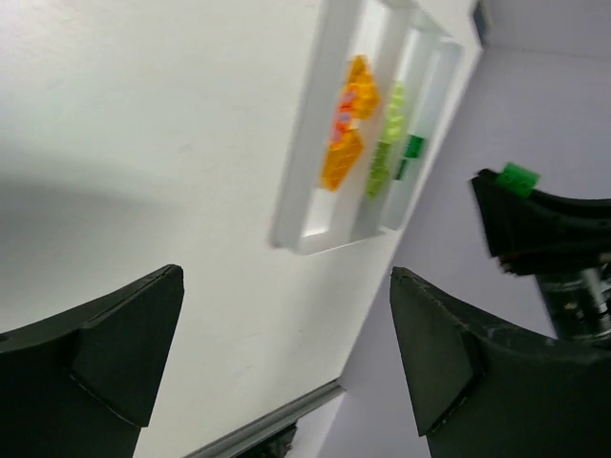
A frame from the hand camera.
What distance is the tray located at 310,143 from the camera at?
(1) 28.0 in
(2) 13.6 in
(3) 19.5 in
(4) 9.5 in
(2) 13.6 in

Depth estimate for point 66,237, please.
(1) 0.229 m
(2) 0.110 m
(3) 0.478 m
(1) 0.229 m

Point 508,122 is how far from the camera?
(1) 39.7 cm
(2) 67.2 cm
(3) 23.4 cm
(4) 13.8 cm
(2) 67.2 cm

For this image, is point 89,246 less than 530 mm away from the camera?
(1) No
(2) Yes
(2) Yes

